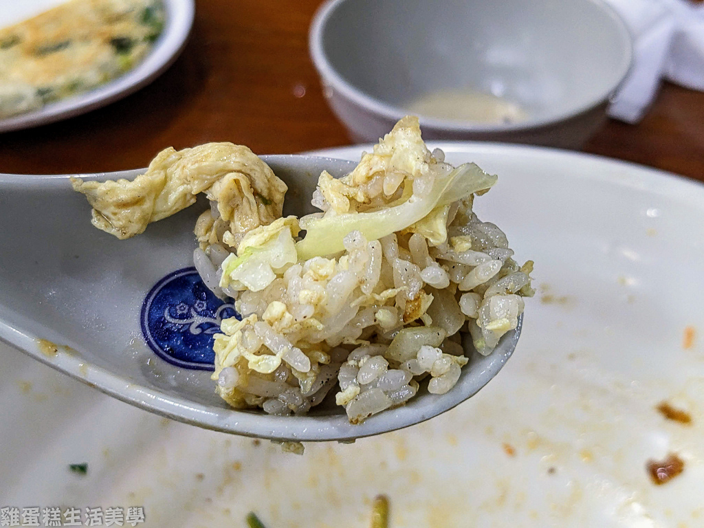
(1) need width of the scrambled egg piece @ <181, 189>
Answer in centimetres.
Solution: It measures about 1.6 cm.
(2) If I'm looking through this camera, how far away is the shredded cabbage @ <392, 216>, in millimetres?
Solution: The camera is 108 mm from the shredded cabbage @ <392, 216>.
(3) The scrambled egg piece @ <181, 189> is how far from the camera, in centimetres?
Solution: About 12.4 cm from the camera.
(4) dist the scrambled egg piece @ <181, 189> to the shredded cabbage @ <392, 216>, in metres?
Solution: Estimated: 0.038 m.
